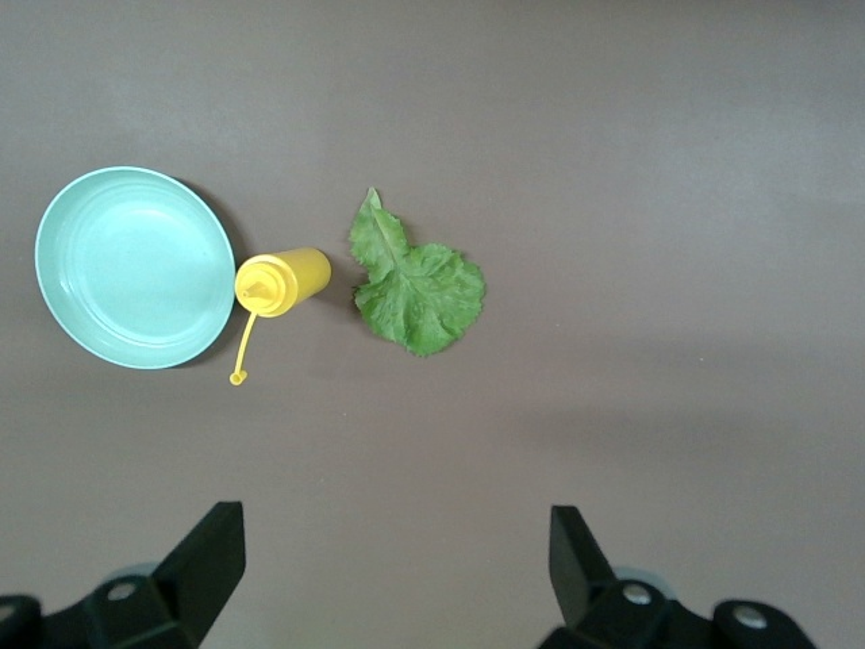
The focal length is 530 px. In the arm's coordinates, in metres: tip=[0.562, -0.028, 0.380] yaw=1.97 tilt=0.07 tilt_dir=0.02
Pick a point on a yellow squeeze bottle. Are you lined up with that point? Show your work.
Yellow squeeze bottle: at (272, 283)
Going straight down, the gripper lands at: (430, 319)
Gap right in the image: about -0.111 m
Gap up in the image: about 0.052 m
Image right, in the arm's axes = (cos(yaw), sin(yaw)) = (cos(1.97), sin(1.97)) = (-0.389, 0.921)
Image up, in the arm's axes = (-sin(yaw), cos(yaw)) = (-0.921, -0.389)
Move = gap right * image right + gap up * image up = -0.111 * (-0.389, 0.921) + 0.052 * (-0.921, -0.389) = (-0.005, -0.122) m
New position = tip + move = (0.562, -0.028) + (-0.005, -0.122) = (0.557, -0.150) m
Length of the move = sqrt((-0.005)^2 + (-0.122)^2) = 0.122 m
Lined up (within 0.02 m)? 0.122 >= 0.02, so no
